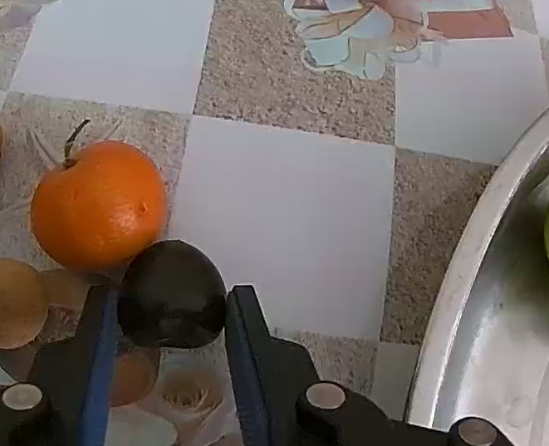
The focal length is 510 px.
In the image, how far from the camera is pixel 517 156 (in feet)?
0.418

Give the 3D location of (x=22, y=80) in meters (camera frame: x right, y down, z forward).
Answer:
(-0.085, -0.048, 0.154)

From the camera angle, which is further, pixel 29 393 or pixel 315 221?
pixel 315 221

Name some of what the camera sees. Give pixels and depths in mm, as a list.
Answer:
- steel tray [484,230]: 120 mm
- dark plum [172,296]: 119 mm

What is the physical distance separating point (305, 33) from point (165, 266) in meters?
0.096

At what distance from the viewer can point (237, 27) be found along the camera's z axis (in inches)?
6.53

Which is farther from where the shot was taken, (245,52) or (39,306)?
(245,52)

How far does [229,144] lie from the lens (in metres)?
0.154

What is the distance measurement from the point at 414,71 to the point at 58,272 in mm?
133

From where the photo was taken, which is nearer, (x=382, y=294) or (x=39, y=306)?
(x=39, y=306)

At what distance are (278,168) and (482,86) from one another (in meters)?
0.082

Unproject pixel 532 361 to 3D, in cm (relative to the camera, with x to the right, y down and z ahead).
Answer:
(8.4, 4.5, 14.4)

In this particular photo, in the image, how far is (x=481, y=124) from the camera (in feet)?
0.541

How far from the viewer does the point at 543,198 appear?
145 millimetres

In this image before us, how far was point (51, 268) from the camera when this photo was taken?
0.455ft

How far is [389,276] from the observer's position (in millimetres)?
148

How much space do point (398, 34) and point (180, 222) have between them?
4.00 inches

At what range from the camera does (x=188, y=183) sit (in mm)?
150
